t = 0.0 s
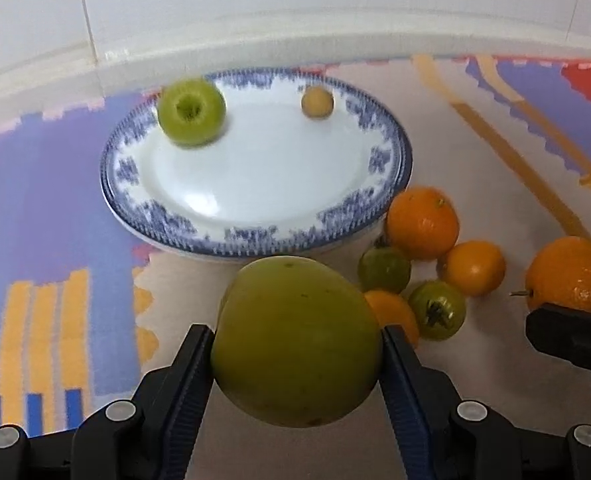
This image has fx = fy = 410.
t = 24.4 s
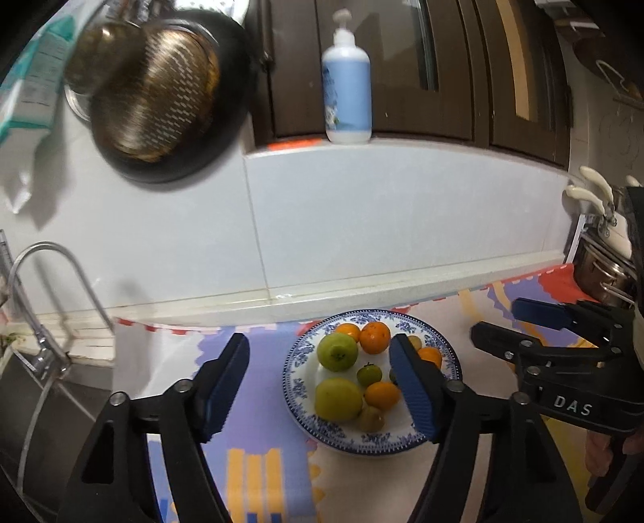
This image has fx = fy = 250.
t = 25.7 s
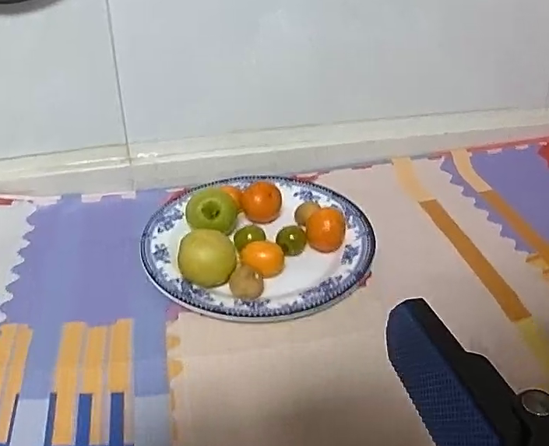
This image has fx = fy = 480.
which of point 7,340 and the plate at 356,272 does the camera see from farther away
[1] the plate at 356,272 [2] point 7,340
1
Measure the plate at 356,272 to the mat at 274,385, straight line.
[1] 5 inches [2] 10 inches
1
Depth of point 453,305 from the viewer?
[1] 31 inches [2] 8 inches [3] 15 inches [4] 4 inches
3
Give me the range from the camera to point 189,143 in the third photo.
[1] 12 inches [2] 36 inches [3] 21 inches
3
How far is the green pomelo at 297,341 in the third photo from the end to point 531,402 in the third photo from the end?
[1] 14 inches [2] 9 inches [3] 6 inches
3
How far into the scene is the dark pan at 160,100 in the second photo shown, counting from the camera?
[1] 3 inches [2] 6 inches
2
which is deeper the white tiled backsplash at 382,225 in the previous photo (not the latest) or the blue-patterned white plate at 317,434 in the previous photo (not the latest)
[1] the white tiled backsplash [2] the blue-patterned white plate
1
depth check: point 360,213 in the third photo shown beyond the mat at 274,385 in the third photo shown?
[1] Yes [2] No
1
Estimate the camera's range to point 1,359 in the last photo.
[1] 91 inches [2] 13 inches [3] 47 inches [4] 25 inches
2
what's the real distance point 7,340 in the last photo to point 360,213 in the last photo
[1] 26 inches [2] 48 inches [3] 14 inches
3
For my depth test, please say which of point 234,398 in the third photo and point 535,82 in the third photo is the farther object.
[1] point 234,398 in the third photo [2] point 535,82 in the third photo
2
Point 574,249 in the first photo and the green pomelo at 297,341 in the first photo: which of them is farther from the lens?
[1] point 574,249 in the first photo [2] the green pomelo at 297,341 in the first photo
1
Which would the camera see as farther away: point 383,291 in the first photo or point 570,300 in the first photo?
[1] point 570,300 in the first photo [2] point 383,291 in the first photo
2
